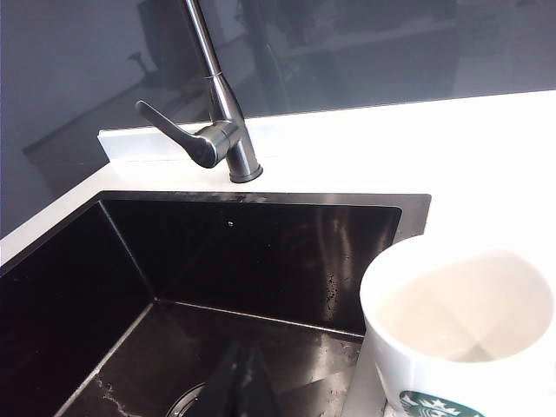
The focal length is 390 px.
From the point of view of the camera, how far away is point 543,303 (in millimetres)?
176

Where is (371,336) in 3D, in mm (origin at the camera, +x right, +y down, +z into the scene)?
(43, 62, 191)

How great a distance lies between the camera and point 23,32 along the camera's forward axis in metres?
0.657

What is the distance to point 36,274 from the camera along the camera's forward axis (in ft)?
1.714

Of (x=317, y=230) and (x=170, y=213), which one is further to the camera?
(x=170, y=213)

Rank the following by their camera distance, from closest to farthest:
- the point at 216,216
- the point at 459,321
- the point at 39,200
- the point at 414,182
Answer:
the point at 459,321
the point at 414,182
the point at 216,216
the point at 39,200

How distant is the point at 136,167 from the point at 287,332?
0.390m

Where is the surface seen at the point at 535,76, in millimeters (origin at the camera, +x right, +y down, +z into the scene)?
(268, -138, 420)

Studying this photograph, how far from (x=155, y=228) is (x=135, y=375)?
212 mm

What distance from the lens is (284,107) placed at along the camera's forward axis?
0.554 meters

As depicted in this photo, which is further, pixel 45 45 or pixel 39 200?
pixel 39 200

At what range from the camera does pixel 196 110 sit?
616 millimetres

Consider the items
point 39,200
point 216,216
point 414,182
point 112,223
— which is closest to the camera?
point 414,182

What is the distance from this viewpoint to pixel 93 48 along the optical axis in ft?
2.039

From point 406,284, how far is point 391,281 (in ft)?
0.038

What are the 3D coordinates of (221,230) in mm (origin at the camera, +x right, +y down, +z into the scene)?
(-80, 30, 515)

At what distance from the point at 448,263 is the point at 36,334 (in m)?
0.529

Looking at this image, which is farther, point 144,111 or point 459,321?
point 144,111

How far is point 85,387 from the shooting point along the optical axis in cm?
56.9

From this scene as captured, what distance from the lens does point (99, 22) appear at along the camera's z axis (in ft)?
1.934

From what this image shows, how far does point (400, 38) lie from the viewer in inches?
17.76

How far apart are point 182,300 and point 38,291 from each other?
8.09 inches

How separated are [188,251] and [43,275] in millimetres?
190
